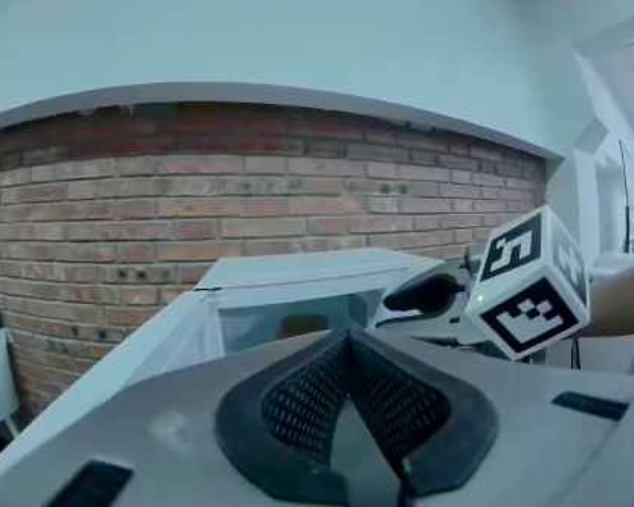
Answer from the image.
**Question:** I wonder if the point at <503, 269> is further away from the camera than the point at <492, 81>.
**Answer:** No.

